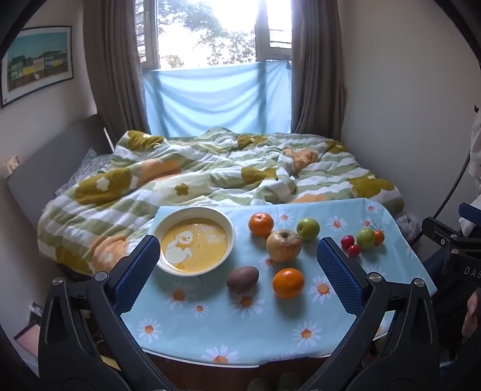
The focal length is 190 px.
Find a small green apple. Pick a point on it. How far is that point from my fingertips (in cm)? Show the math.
Where the fingertips would meet: pixel (238, 232), depth ≈ 13.1 cm
Small green apple: pixel (308, 227), depth ≈ 38.4 cm
Ahead = object depth − fingertip depth = 38.4 − 13.1 = 25.3 cm
Right of the fingertips ≈ 15.4 cm
Down from the fingertips ≈ 6.2 cm
Straight-line distance = √(ahead² + right² + down²) = √(25.3² + 15.4² + 6.2²) = 30.3 cm
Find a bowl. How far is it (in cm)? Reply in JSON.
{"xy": [191, 212], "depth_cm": 47.1}
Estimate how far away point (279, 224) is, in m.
0.454
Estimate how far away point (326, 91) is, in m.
1.315
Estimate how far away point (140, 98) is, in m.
1.229
